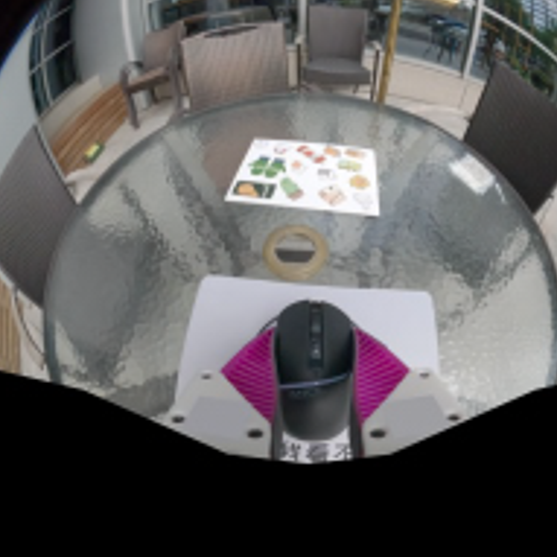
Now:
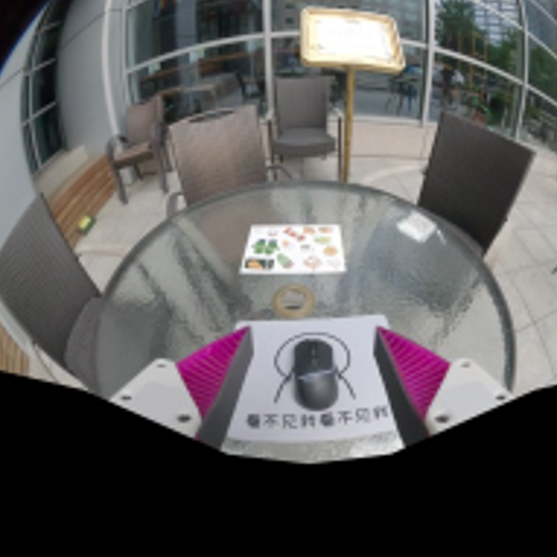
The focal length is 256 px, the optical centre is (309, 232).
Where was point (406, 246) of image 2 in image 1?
[460, 195]
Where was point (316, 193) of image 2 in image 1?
[344, 112]
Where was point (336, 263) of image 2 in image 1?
[366, 201]
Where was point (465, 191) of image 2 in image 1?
[511, 150]
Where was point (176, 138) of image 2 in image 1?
[188, 53]
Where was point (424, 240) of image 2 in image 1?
[481, 192]
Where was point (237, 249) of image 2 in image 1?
[230, 168]
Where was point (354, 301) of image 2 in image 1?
[386, 263]
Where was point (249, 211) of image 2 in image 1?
[257, 125]
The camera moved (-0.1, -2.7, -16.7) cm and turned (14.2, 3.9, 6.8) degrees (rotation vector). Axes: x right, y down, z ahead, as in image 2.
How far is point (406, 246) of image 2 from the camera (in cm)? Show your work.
Match in image 1: (460, 195)
Lens distortion: too large to triangulate
Depth by eye ~ 56.6 cm
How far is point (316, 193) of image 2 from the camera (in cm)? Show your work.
Match in image 1: (344, 112)
Lens distortion: too large to triangulate
Depth by eye ~ 74.5 cm
